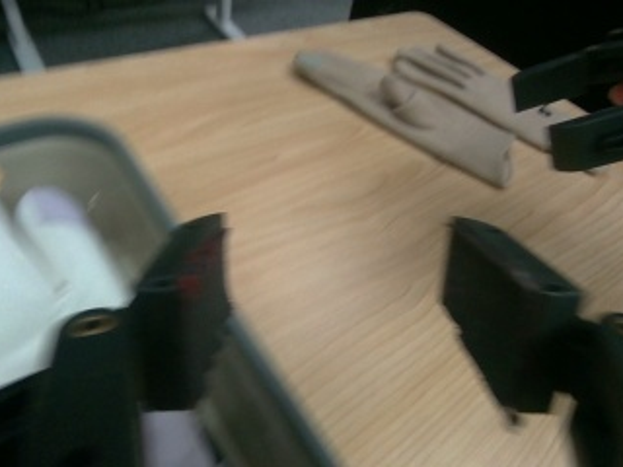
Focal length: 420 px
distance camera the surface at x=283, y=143 ~36.9 centimetres
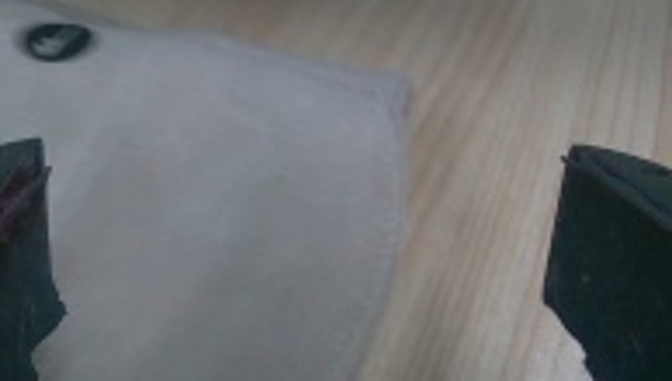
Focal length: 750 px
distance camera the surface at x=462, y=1 ~18.9 centimetres
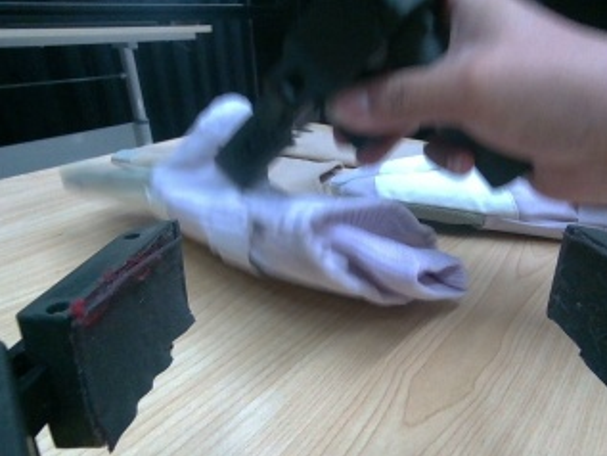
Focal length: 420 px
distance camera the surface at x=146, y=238 ~8.8 centimetres
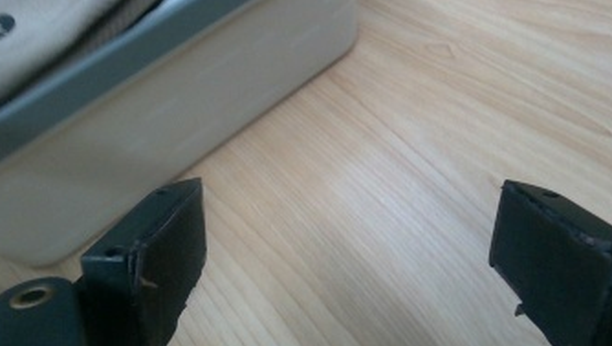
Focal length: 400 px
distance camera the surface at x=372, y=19 ~27.7 centimetres
